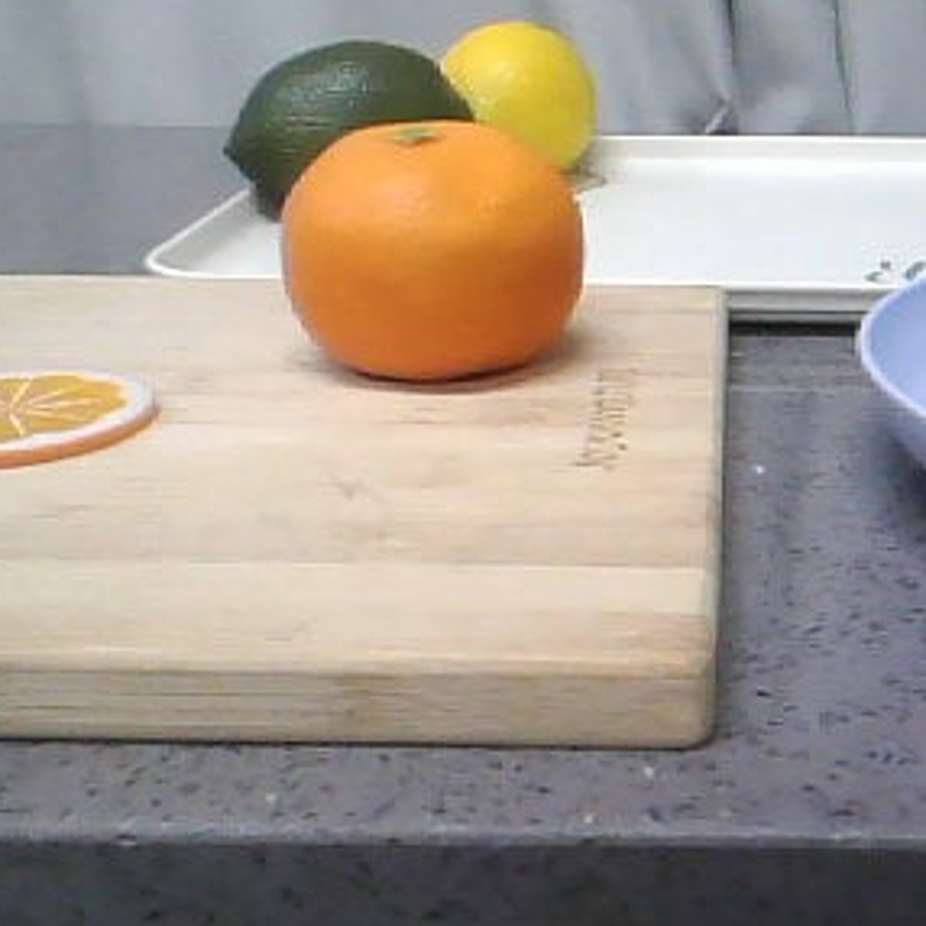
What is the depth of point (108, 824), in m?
0.245
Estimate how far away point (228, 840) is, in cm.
24.4
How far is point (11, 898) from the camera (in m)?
0.249
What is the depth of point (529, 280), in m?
0.378
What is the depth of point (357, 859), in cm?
24.5
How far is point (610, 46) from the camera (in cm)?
84.7
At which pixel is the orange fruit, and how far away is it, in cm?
(416, 250), 36.2 cm
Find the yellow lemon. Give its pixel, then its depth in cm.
(516, 79), 63.8 cm
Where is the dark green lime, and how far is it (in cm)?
(312, 98), 58.4 cm
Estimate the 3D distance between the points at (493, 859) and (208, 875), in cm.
4.4
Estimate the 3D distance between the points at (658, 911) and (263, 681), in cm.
7.4
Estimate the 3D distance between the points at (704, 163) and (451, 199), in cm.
37.0
